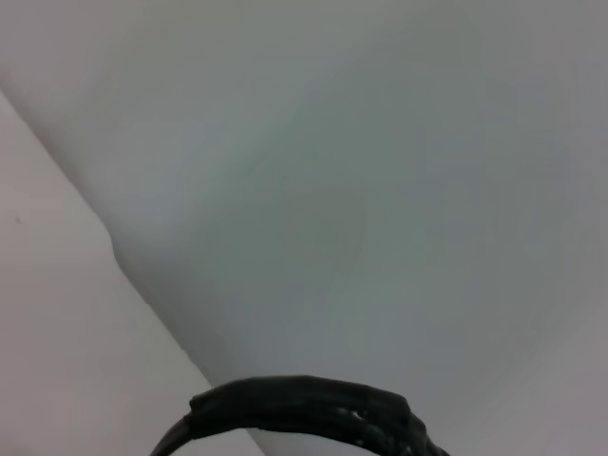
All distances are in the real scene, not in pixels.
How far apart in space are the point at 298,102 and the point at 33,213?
236mm

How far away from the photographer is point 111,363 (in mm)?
410

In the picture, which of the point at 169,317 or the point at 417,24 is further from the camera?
the point at 169,317

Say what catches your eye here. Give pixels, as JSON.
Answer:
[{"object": "handle", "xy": [305, 412]}]

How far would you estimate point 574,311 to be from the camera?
407mm

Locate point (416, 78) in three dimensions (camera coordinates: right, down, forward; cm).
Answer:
(8.3, -11.9, 45.4)

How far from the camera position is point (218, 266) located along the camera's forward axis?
0.509 meters

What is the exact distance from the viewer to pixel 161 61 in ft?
1.770

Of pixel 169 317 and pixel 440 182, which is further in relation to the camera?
pixel 169 317

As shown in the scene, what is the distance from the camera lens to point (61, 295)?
0.423 meters

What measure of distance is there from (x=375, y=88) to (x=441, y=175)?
0.089 metres

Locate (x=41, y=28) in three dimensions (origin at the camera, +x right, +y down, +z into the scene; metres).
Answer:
(-0.275, -0.205, 0.594)

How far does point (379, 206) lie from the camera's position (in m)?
0.459

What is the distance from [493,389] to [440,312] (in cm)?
6.6

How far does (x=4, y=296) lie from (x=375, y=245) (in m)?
0.266

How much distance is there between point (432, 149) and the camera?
0.447 metres

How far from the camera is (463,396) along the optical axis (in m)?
0.432

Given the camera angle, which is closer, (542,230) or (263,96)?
(542,230)
